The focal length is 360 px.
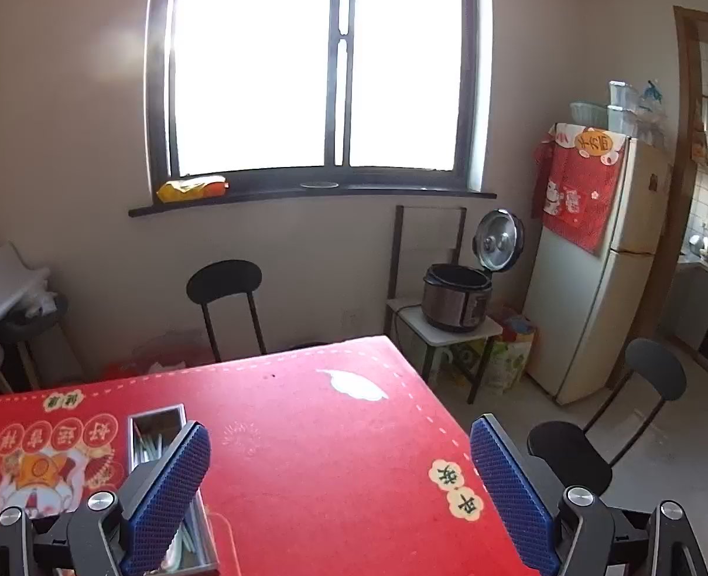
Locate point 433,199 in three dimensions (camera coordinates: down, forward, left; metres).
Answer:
(-0.394, 1.541, -0.350)

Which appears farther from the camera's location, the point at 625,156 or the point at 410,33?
the point at 410,33

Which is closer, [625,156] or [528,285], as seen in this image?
[625,156]

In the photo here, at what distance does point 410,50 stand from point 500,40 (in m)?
0.45

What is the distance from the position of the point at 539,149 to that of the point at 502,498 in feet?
6.10

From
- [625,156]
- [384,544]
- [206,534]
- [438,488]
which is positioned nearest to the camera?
[206,534]

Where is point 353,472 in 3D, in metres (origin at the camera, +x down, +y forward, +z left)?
(0.257, 0.461, -0.001)

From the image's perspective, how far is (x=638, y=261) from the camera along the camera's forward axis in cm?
132.1

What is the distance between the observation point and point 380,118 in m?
1.47

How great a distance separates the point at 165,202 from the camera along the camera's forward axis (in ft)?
3.71

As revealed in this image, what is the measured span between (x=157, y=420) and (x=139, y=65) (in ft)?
3.83

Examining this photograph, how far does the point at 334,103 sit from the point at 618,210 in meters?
1.26

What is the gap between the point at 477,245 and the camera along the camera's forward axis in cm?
154.1

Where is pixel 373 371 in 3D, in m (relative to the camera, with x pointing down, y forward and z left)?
(0.158, 0.676, -0.037)

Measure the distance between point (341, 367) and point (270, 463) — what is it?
0.849ft

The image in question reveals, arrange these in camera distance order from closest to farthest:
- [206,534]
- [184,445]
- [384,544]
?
[184,445], [206,534], [384,544]

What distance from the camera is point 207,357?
130.4cm

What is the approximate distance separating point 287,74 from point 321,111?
8.32 inches

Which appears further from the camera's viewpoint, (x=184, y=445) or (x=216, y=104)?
(x=216, y=104)

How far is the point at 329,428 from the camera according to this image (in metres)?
0.54

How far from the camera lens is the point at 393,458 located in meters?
0.48

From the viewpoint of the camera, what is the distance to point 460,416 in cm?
159.0

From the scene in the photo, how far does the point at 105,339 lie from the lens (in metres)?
1.19
